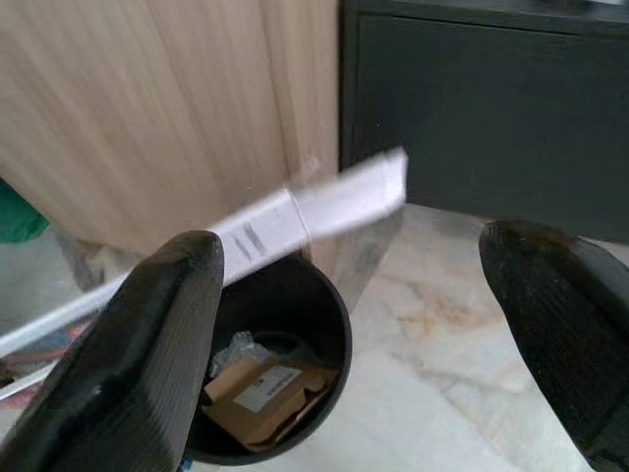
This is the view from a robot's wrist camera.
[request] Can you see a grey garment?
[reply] No
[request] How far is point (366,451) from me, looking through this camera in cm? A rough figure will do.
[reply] 68 centimeters
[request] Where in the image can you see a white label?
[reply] (263,386)
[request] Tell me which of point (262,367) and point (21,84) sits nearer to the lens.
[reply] Point (21,84)
